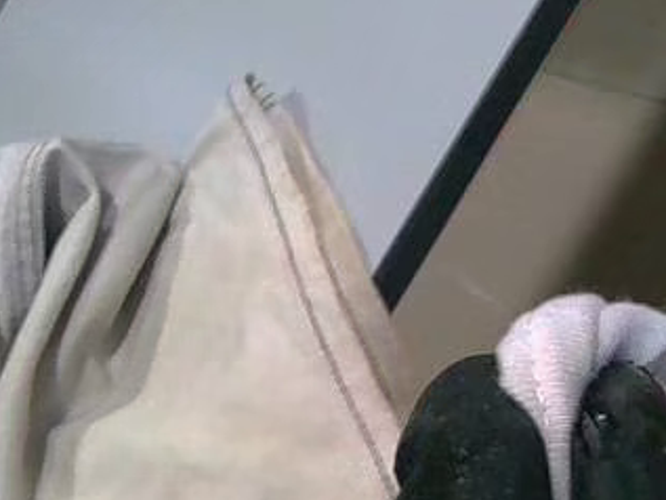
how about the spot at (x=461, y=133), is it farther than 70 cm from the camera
Nope.
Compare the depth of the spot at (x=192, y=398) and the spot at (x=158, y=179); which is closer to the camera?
spot at (x=192, y=398)
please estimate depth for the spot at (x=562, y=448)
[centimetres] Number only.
7.2
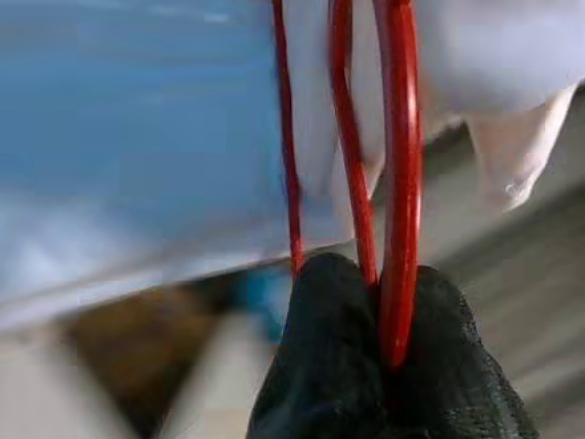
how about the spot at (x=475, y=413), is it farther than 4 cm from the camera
Yep.
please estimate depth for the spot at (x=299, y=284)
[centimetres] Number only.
7.1
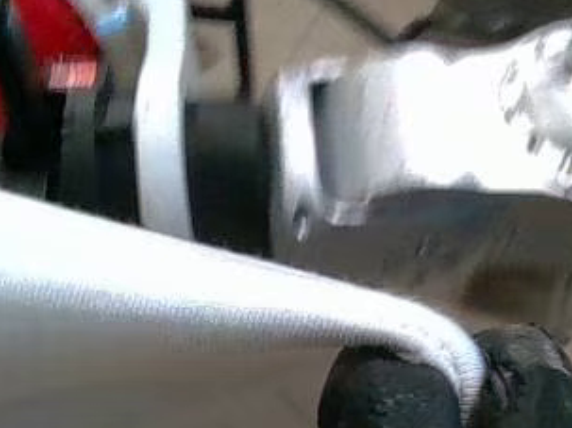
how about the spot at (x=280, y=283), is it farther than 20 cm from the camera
Nope.
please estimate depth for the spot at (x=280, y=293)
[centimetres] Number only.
8.2
